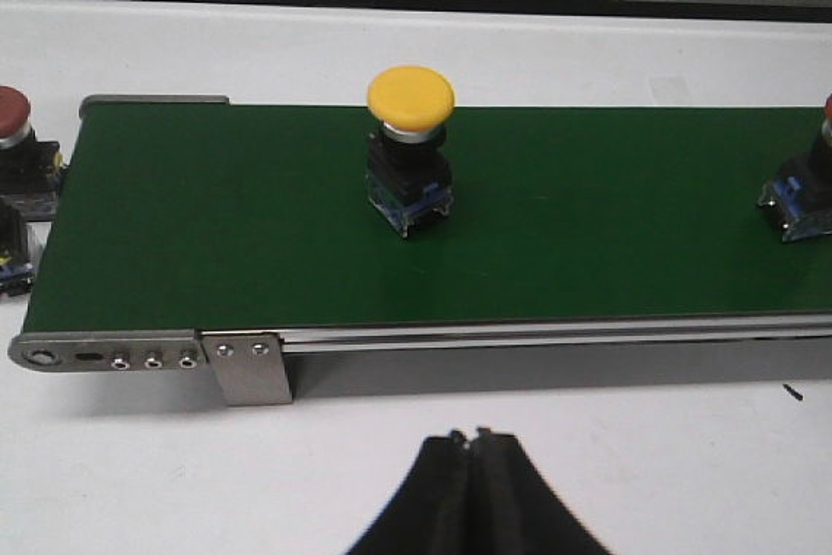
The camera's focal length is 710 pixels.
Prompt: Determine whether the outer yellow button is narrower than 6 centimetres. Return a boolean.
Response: True

